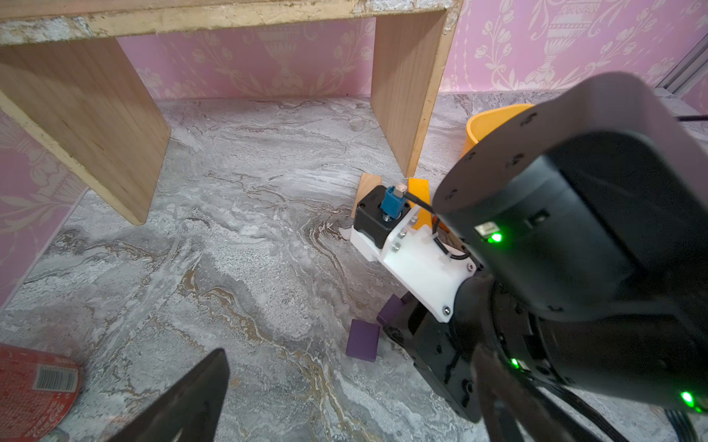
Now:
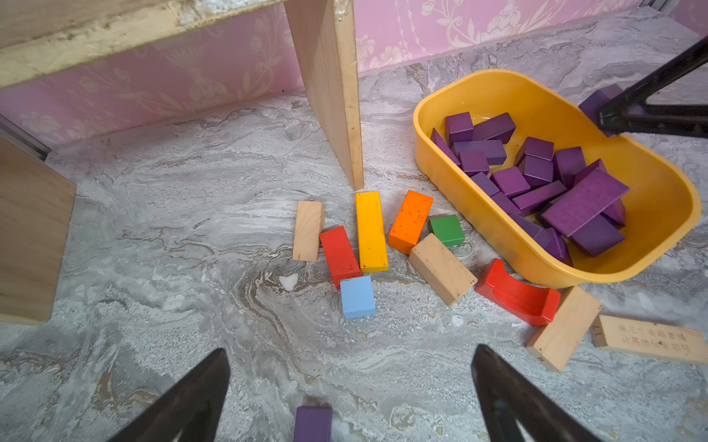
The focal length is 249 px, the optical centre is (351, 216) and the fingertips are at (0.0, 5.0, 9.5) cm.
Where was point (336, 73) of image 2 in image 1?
[424, 74]
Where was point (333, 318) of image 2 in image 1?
[382, 265]
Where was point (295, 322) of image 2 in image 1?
[350, 262]
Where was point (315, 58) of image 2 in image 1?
[402, 63]
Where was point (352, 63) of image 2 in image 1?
[442, 67]
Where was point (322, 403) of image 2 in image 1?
[371, 323]
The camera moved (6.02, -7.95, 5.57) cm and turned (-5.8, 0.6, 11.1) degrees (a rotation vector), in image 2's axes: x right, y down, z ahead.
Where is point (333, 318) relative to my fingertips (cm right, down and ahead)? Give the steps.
Same point in image 1: (382, 265)
Lens distortion: small
Without the rotation = (382, 265) rotated by (5.8, -0.6, -11.1) degrees = (385, 233)
Parallax in y = 233 − 318 = -85 px
Pixels from centre = 233 − 216 = 17 px
Depth = (focal length × move down − pixels from centre × move ahead) / parallax = (249 × (-7.95) − 17 × 5.57) / (-85) = (-1979.55 − 94.69) / (-85) = -2074.24 / (-85) = 24.4 cm
Right of the camera ≈ -1.8 cm
Down from the camera ≈ 9.3 cm
Offset = (right, down, depth) − fingertips = (-1.8, 9.3, 24.4) − (0.0, 5.0, 9.5) = (-1.8, 4.3, 14.9) cm
Between the fingers? no
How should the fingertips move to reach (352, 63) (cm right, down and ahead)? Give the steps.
Same point in image 1: (442, 67)
Lens distortion: small
Without the rotation = (442, 67) rotated by (5.8, -0.6, -11.1) degrees = (411, 15)
Parallax in x = 411 − 352 = 59 px
Pixels from centre = 411 − 351 = 60 px
Depth = (focal length × move right − pixels from centre × move ahead) / parallax = (249 × 6.02 − 60 × 5.57) / 59 = (1498.98 − 334.2) / 59 = 1164.78 / 59 = 19.7 cm
Right of the camera ≈ 0.1 cm
Down from the camera ≈ -11.4 cm
Offset = (right, down, depth) − fingertips = (0.1, -11.4, 19.7) − (0.0, 5.0, 9.5) = (0.1, -16.4, 10.2) cm
Between the fingers? no
